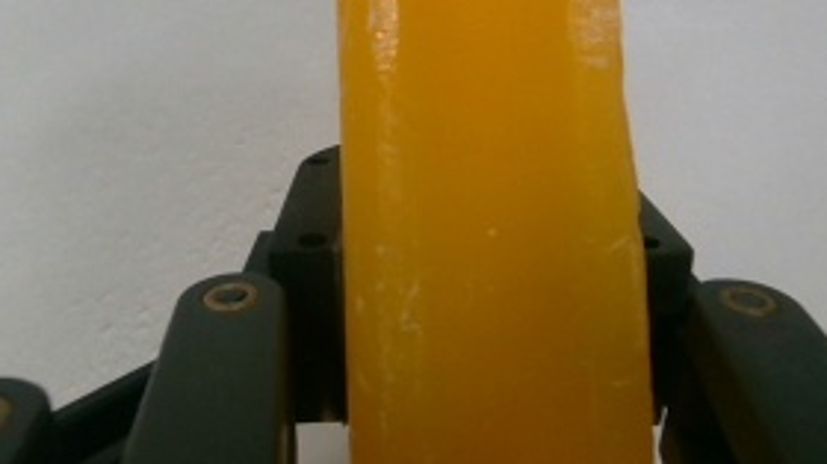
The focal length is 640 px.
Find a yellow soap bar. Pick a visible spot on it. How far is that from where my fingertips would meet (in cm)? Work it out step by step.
Where the fingertips would meet: at (439, 188), depth: about 10.8 cm
Yellow soap bar: at (494, 264), depth: about 7.2 cm
Ahead = object depth - fingertip depth = 7.2 - 10.8 = -3.6 cm
Right of the fingertips: about 0.5 cm
Down from the fingertips: about 1.0 cm
Distance = sqrt(ahead^2 + right^2 + down^2) = sqrt((-3.6)^2 + 0.5^2 + 1.0^2) = 3.8 cm
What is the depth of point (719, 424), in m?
0.071
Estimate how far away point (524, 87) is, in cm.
7.5
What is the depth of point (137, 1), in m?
0.164
